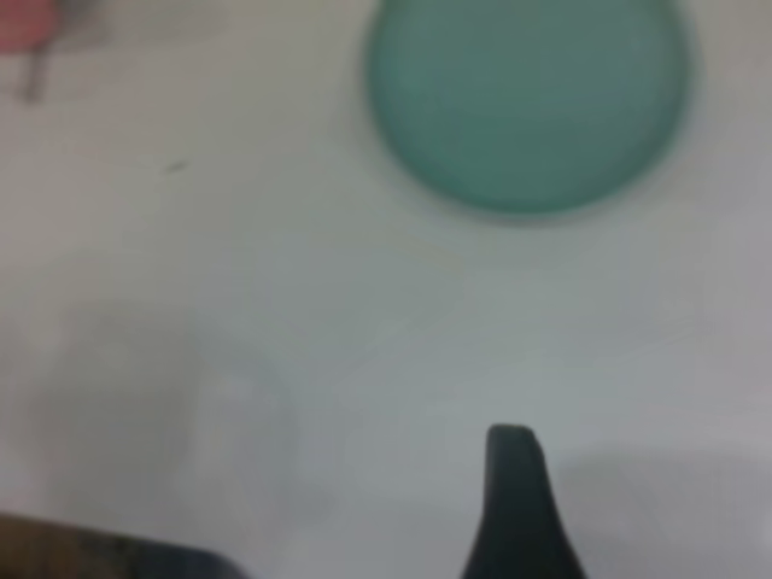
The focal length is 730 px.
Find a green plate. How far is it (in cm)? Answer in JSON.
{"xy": [519, 105], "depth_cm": 46.6}
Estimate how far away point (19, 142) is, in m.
0.534
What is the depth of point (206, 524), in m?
0.448
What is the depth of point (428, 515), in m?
0.424
